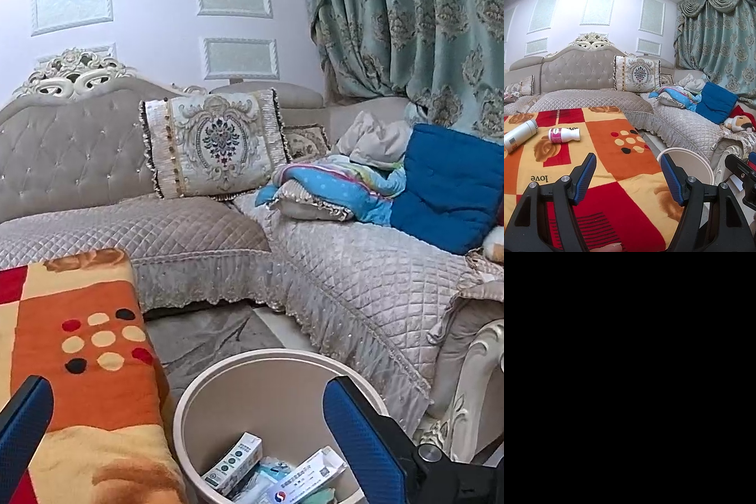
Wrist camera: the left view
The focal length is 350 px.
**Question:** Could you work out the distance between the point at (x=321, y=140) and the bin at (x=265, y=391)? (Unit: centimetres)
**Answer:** ~178 centimetres

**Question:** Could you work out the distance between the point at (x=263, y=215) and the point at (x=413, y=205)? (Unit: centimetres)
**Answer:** ~63 centimetres

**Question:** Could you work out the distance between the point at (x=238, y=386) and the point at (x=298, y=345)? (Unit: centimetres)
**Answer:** ~73 centimetres

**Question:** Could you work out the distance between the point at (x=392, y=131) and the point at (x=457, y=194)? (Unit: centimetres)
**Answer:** ~43 centimetres

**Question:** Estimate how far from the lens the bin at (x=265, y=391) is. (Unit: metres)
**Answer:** About 0.50 metres from the camera.

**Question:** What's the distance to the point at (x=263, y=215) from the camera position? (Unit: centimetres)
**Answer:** It's roughly 145 centimetres from the lens.

